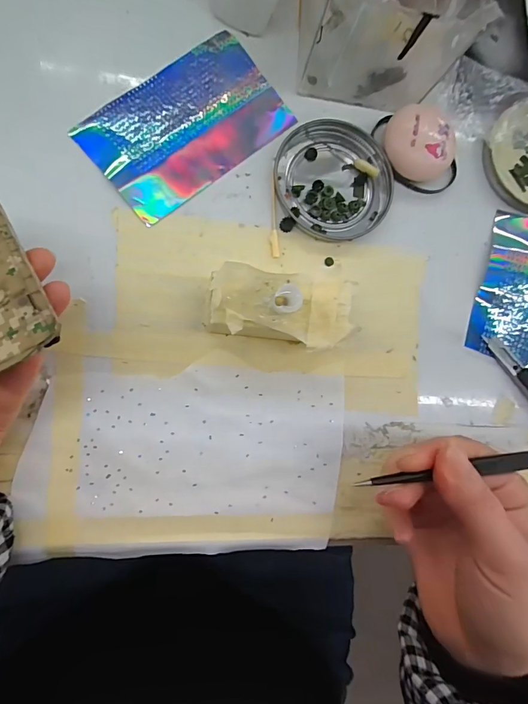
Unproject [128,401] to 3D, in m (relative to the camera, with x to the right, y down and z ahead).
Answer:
(-0.080, 0.029, 0.232)

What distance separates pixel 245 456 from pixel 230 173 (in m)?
0.179

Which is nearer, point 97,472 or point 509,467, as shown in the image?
point 509,467

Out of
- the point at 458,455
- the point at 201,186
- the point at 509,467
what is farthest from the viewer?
the point at 201,186

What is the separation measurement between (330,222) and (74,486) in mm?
224

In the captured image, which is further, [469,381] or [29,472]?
[469,381]

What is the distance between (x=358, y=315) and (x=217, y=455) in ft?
0.415

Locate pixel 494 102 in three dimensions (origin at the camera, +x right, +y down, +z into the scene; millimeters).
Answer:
(166, -179, 284)

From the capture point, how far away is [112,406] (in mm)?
231

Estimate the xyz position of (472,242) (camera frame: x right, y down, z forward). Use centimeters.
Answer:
(14.7, -7.8, 28.0)

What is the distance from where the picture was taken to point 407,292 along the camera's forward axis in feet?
0.872

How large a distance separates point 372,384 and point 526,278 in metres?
0.135

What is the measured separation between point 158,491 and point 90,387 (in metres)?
0.072

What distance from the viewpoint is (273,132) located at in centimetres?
26.0

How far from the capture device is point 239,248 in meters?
0.250

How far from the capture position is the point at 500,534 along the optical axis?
0.176 metres

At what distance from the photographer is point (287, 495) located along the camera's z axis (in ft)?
0.792

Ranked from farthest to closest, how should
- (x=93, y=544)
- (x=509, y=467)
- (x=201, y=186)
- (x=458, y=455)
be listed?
(x=201, y=186), (x=93, y=544), (x=509, y=467), (x=458, y=455)

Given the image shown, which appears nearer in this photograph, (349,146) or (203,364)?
(203,364)

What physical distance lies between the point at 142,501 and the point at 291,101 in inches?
10.65

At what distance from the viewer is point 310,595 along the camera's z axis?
0.404 metres

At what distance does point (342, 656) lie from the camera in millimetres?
414

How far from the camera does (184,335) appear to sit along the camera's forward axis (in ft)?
0.788
